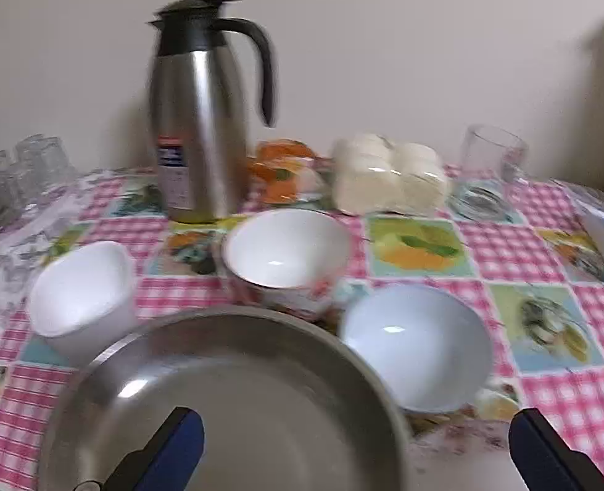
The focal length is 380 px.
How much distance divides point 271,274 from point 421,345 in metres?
0.162

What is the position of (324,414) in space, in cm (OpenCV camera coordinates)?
(1.3, 10.9, 22.8)

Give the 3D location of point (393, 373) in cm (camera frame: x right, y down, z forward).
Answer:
(7.1, 10.0, 27.8)

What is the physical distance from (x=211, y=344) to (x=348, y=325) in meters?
0.099

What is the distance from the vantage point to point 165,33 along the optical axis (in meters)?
0.360

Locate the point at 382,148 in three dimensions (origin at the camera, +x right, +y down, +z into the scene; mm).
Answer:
(102, -130, 483)

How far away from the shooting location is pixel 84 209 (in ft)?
1.713

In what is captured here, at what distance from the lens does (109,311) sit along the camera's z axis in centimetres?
27.2

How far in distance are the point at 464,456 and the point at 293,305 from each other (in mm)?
175

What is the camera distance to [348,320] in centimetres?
26.6

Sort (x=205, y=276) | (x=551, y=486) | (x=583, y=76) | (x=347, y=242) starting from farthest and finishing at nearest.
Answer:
(x=583, y=76)
(x=205, y=276)
(x=347, y=242)
(x=551, y=486)

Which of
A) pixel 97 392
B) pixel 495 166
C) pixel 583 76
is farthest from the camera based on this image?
pixel 583 76

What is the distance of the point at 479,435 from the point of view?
22.0cm

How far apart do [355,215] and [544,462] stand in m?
0.414

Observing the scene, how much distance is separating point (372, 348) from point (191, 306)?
0.595ft

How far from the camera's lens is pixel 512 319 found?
0.332 m

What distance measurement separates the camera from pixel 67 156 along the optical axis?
2.058 ft

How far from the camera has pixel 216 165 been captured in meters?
0.441

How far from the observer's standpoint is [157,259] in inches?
16.31

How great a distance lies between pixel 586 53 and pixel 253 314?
713mm

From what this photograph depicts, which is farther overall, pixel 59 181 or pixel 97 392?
pixel 59 181

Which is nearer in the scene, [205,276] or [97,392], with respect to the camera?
[97,392]

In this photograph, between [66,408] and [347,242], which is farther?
[347,242]
